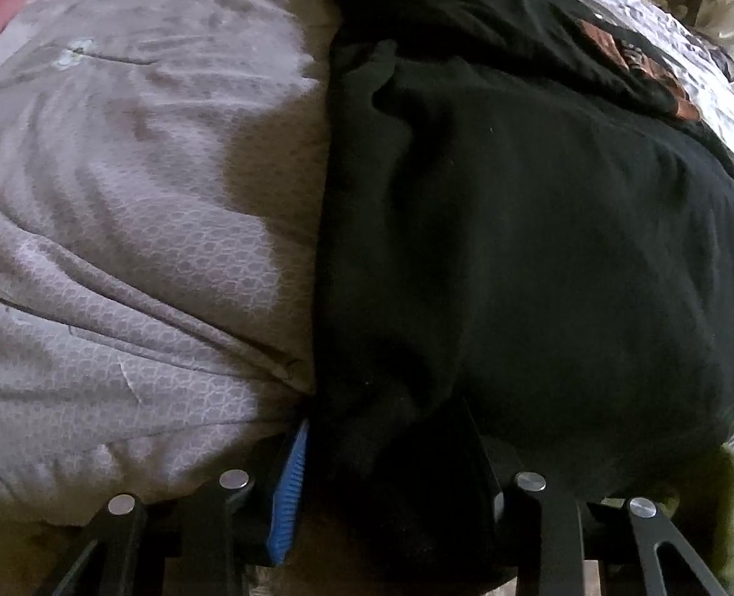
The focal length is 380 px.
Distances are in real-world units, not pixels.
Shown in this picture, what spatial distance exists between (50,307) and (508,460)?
0.490 feet

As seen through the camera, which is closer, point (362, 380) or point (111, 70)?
point (362, 380)

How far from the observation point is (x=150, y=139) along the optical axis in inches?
5.25

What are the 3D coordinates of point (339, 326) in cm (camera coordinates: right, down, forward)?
(-0.7, 0.8, 10.3)

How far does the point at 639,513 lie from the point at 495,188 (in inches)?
4.31

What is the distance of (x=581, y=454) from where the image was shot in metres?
0.119

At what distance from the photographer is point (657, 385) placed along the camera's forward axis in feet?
0.433

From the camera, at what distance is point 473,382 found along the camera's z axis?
4.43 inches

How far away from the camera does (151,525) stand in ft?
0.202

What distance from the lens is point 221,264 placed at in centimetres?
11.0

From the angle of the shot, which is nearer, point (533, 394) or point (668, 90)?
point (533, 394)

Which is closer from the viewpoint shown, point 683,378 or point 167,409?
point 167,409

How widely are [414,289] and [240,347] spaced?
5.3cm

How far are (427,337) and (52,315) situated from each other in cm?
12.5

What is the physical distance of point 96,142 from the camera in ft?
0.438

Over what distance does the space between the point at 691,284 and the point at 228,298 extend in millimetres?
235

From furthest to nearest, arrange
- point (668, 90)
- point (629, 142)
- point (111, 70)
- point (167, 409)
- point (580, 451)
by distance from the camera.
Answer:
1. point (668, 90)
2. point (629, 142)
3. point (111, 70)
4. point (580, 451)
5. point (167, 409)

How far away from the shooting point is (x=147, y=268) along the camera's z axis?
0.107 m

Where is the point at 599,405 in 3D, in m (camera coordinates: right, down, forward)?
(0.088, 0.040, 0.123)

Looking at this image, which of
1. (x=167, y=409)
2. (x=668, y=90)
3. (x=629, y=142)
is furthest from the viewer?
(x=668, y=90)

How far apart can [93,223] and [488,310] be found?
0.139 meters

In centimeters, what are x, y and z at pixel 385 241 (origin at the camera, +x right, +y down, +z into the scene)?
(0.5, -1.7, 11.3)

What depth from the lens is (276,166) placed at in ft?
0.437
